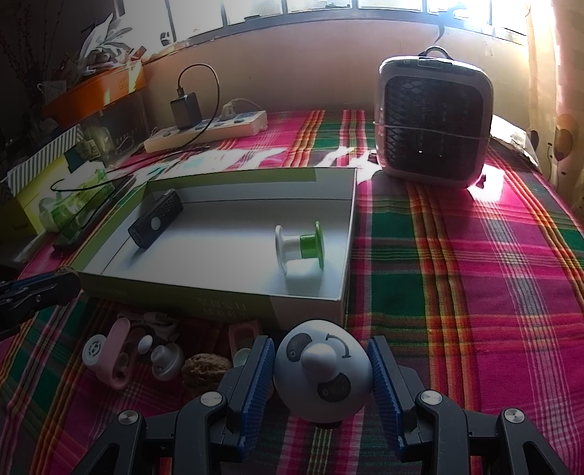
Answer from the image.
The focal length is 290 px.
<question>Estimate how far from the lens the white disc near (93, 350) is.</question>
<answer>6.1 inches</answer>
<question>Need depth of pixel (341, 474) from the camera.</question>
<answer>3.9 inches</answer>
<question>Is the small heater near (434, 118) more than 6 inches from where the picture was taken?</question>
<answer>Yes</answer>
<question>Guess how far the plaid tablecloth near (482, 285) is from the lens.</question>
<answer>6.7 inches</answer>
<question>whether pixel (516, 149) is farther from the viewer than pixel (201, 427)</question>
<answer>Yes</answer>
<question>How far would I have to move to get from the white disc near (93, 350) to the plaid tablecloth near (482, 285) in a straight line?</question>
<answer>11.1 inches</answer>
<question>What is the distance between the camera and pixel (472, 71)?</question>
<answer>7.4 inches</answer>
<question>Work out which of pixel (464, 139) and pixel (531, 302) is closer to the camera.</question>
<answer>Pixel (531, 302)</answer>
